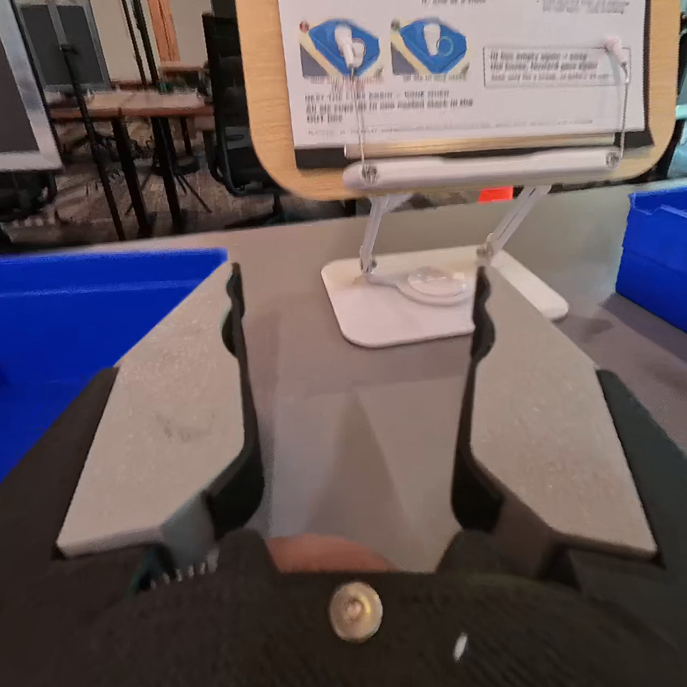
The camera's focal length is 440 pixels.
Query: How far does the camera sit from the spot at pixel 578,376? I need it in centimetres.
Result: 8.7 centimetres.
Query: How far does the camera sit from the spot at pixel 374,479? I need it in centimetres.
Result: 27.9 centimetres.
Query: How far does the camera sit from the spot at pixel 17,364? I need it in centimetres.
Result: 34.8 centimetres.
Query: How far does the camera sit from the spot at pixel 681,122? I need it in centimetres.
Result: 258.3 centimetres.
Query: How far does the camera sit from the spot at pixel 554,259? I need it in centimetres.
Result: 50.8 centimetres.
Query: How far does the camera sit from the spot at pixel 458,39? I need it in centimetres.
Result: 29.3 centimetres.
